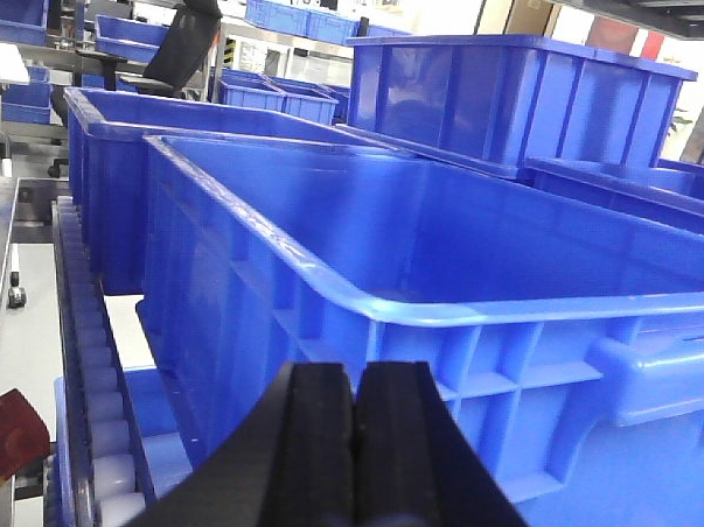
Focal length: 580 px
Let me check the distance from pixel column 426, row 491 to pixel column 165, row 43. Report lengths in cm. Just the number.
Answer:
283.4
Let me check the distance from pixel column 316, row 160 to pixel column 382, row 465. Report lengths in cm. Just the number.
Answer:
51.7
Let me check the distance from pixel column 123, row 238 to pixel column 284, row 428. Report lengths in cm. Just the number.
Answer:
51.4
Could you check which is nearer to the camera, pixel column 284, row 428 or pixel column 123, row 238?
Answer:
pixel column 284, row 428
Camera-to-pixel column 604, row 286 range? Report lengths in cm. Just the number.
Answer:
45.7
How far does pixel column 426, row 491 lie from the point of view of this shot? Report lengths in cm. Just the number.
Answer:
7.9
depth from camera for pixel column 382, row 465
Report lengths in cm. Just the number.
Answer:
8.4
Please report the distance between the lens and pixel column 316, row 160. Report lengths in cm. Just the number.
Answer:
58.2
